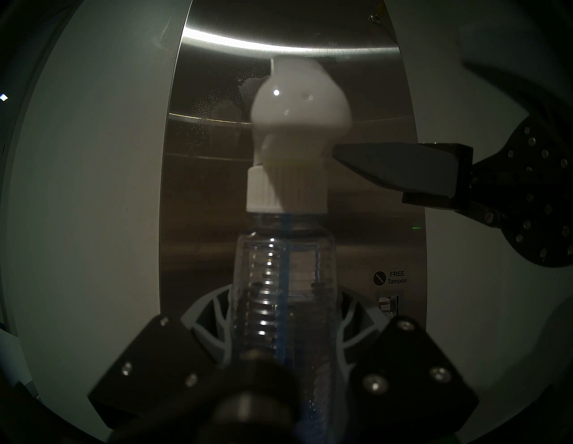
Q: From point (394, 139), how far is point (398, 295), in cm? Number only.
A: 18.9
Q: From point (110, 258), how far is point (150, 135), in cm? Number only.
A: 13.3
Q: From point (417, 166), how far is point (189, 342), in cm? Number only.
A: 13.3
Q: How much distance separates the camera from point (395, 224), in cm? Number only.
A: 24.9
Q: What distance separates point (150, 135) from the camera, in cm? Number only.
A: 21.0
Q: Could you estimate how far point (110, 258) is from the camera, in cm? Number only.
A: 19.6
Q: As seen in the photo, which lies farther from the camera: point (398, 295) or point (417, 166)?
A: point (398, 295)
